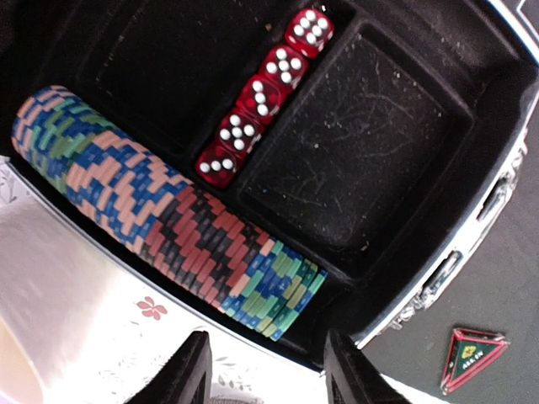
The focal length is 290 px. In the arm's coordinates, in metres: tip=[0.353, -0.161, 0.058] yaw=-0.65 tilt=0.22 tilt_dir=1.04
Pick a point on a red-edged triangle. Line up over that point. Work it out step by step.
Red-edged triangle: pixel (476, 349)
Spot straight below the gripper: (269, 322)
Gap right in the picture ≈ 0.154 m
Gap up in the picture ≈ -0.076 m
Picture right, in the arm's axes = (cos(yaw), sin(yaw)) = (cos(-0.65), sin(-0.65)) = (0.796, -0.605)
Picture up, in the arm's axes = (-sin(yaw), cos(yaw)) = (0.605, 0.796)
Move = gap right × picture right + gap up × picture up = 0.154 × (0.796, -0.605) + (-0.076) × (0.605, 0.796) = (0.077, -0.154) m
Target = tip + move = (0.353, -0.161) + (0.077, -0.154) = (0.430, -0.315) m
Length of the move = √(0.077² + (-0.154)²) = 0.172 m
Lined up to begin with (within 0.02 m)? 0.172 ≥ 0.02, so no
